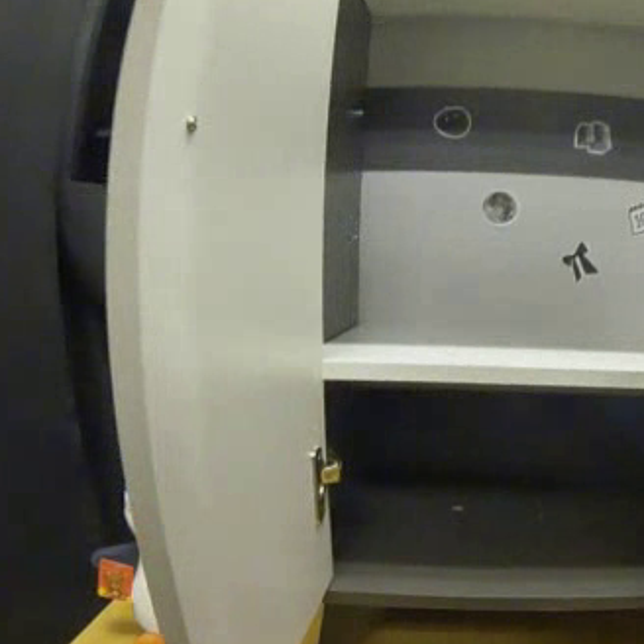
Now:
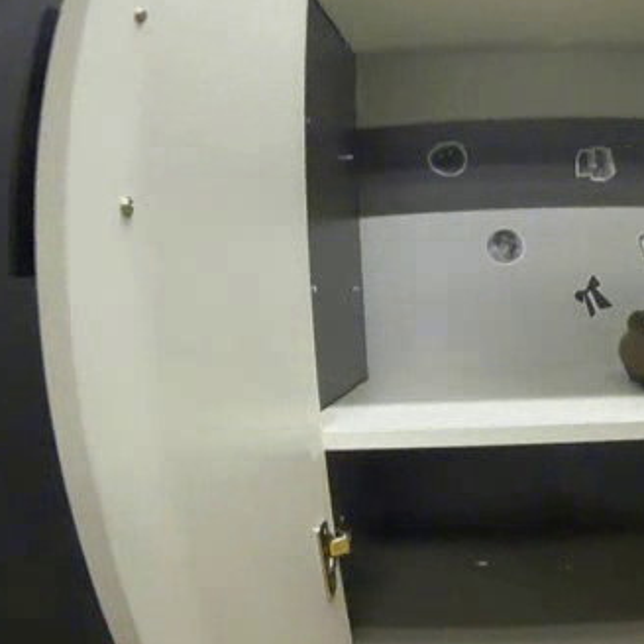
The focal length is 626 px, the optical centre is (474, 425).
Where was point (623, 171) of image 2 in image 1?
[619, 147]
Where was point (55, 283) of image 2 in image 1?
[128, 192]
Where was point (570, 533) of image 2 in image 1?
[541, 485]
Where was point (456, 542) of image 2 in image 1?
[432, 488]
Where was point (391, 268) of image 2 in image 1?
[389, 220]
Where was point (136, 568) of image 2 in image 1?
[168, 466]
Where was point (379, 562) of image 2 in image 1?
[363, 494]
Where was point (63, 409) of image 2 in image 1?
[121, 309]
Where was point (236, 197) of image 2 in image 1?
[273, 137]
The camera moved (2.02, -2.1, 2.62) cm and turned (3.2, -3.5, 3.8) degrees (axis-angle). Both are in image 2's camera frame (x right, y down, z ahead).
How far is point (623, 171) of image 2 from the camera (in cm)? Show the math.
In image 1: (619, 147)
Lens distortion: too large to triangulate
Estimated depth ~ 62.1 cm
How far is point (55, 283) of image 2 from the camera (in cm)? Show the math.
In image 1: (128, 192)
Lens distortion: too large to triangulate
Estimated depth ~ 16.0 cm
